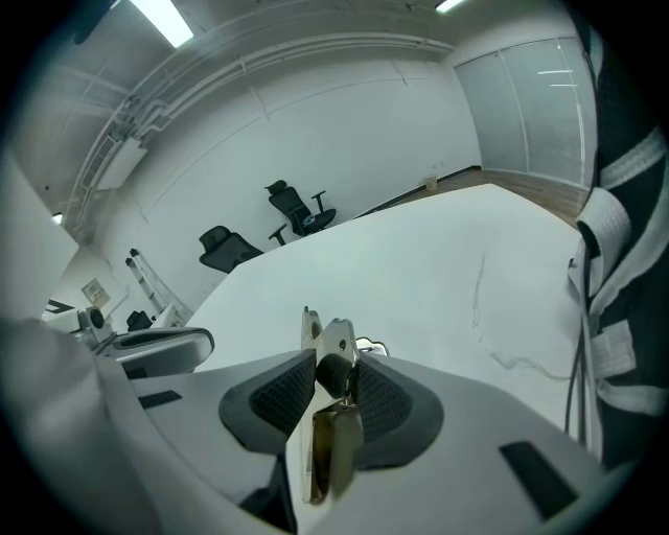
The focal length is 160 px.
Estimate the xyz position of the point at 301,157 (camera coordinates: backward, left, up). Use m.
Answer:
(-1.871, 0.465, 1.586)

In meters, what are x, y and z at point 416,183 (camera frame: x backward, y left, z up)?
(-2.445, -1.471, 1.602)

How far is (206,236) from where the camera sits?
118.7 centimetres

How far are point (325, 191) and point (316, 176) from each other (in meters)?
0.309

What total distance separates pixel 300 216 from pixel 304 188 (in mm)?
545

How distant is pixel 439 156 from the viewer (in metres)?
2.249

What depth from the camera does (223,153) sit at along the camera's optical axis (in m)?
1.549

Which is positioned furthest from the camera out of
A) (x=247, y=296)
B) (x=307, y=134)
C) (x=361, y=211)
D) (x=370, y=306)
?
(x=361, y=211)

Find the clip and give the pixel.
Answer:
(332,413)

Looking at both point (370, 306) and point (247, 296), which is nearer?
point (370, 306)

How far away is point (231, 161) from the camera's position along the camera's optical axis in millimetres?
1638

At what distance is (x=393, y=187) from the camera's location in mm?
2395

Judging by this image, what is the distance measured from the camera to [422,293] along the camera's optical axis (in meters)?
0.171

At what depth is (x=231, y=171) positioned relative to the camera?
170.4 cm

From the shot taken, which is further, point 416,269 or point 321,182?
point 321,182

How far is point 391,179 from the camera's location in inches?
91.11

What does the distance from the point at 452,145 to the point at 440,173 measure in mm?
686

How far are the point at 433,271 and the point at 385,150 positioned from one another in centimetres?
275.9
